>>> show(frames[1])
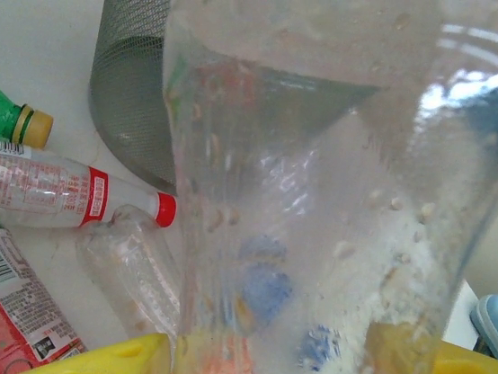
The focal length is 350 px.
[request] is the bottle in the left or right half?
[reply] left
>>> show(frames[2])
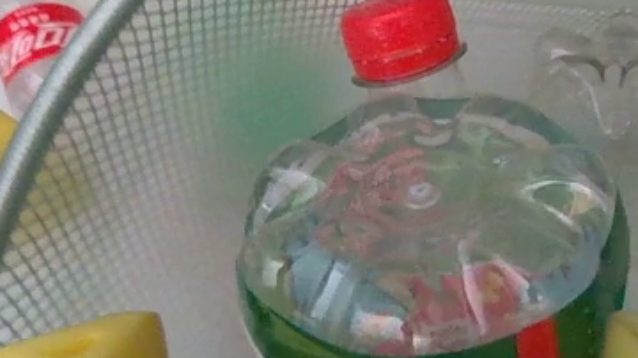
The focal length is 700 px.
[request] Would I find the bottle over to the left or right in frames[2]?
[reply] left
